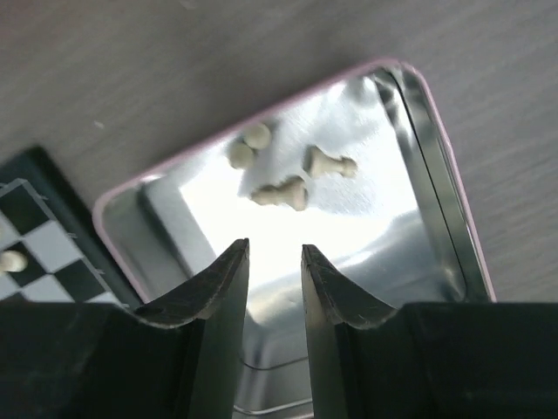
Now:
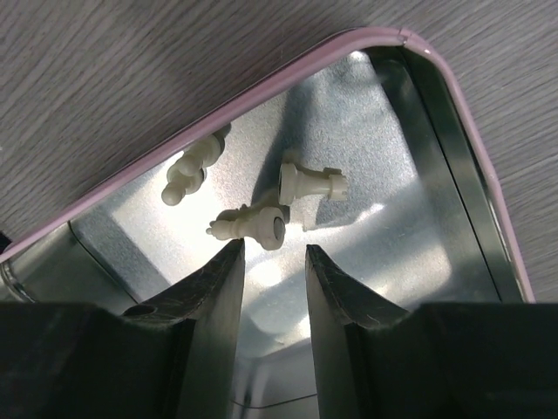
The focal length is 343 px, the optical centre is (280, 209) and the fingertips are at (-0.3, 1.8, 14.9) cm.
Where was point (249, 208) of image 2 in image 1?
[285, 183]
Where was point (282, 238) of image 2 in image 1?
[307, 206]
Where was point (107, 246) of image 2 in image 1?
[166, 208]
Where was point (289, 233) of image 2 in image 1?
[310, 208]
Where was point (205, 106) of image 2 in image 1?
[257, 105]
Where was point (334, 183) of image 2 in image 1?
[347, 165]
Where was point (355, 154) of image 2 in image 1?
[362, 150]
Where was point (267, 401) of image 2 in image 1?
[273, 363]
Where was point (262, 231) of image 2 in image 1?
[295, 196]
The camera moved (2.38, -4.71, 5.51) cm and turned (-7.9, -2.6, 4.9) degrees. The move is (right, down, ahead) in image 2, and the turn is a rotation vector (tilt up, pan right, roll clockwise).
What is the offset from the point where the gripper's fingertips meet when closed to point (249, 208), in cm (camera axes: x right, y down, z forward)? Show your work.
Match in image 1: (285, 183)
Lens distortion: small
Without the rotation = (285, 183) rotated by (7.9, 2.6, -4.9) degrees = (297, 134)
Shift in y = 134 − 208 = -74 px
Pixels from centre = 134 − 209 = -75 px
Depth = (focal length × move down − pixels from centre × move ahead) / shift = (343 × (-4.71) − (-75) × 5.51) / (-74) = (-1615.53 − (-413.25)) / (-74) = -1202.28 / (-74) = 16.2 cm
Right of the camera = (x − centre x) × depth / focal length = (249 − 280) × 16.2 / 343 = -1.5 cm
Down from the camera = (y − centre y) × depth / focal length = (208 − 209) × 16.2 / 343 = 0.0 cm
From the fingertips = (right, down, depth) − fingertips = (-1.5, 0.0, 16.2) − (-0.3, 1.8, 14.9) = (-1.2, -1.8, 1.3) cm
Would the fingertips close on that exact spot? no
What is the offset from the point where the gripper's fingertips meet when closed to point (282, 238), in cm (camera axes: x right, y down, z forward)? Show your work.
Match in image 1: (307, 206)
Lens distortion: small
Without the rotation = (307, 206) rotated by (7.9, 2.6, -4.9) degrees = (321, 155)
Shift in y = 155 − 238 = -83 px
Pixels from centre = 155 − 209 = -54 px
Depth = (focal length × move down − pixels from centre × move ahead) / shift = (343 × (-4.71) − (-54) × 5.51) / (-83) = (-1615.53 − (-297.54)) / (-83) = -1317.99 / (-83) = 15.9 cm
Right of the camera = (x − centre x) × depth / focal length = (282 − 280) × 15.9 / 343 = 0.1 cm
Down from the camera = (y − centre y) × depth / focal length = (238 − 209) × 15.9 / 343 = 1.3 cm
From the fingertips = (right, down, depth) − fingertips = (0.1, 1.3, 15.9) − (-0.3, 1.8, 14.9) = (0.4, -0.5, 1.0) cm
Would the fingertips close on that exact spot? maybe
